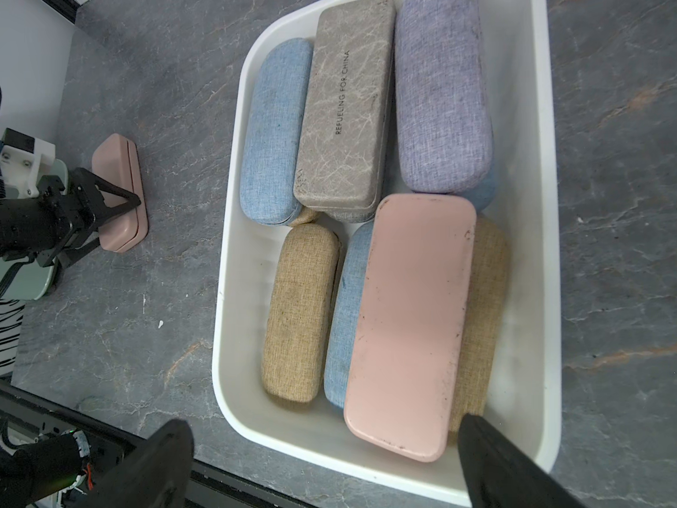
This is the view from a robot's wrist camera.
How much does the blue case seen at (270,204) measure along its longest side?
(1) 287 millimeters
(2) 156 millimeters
2
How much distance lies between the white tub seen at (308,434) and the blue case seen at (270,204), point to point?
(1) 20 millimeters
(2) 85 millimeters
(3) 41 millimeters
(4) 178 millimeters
4
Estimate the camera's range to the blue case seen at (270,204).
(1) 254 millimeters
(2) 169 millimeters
1
